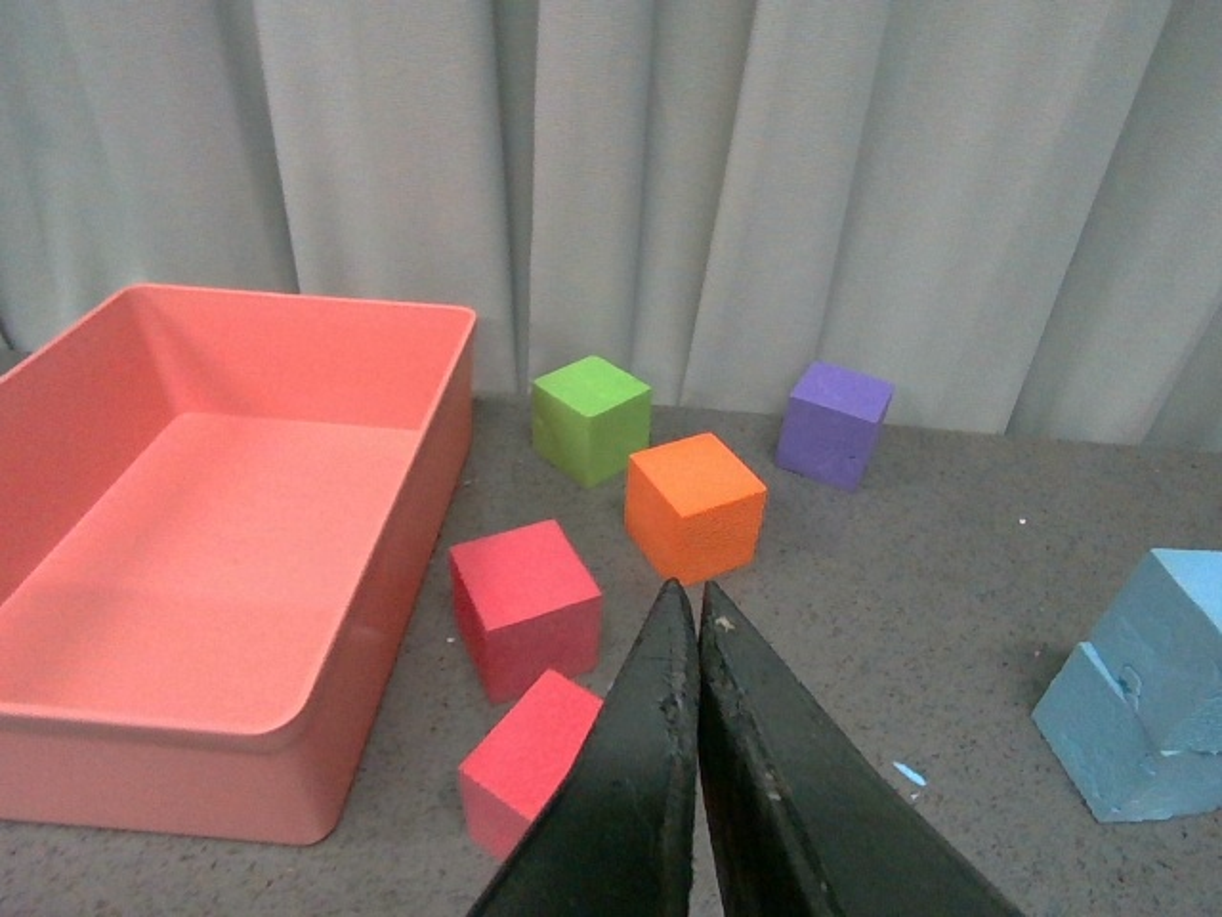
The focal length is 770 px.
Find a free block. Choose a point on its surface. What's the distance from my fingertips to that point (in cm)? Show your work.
Where the fingertips would meet: pixel (676, 630), depth ≈ 10.2 cm
Free block: pixel (694, 505), depth ≈ 42.8 cm
Forward = object depth − fingertip depth = 42.8 − 10.2 = 32.6 cm
Right of the fingertips ≈ 3.8 cm
Down from the fingertips ≈ -0.1 cm
Total distance = √(forward² + right² + down²) = √(32.6² + 3.8² + (-0.1)²) = 32.8 cm
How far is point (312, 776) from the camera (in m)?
0.293
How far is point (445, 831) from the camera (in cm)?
33.4
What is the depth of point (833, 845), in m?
0.060
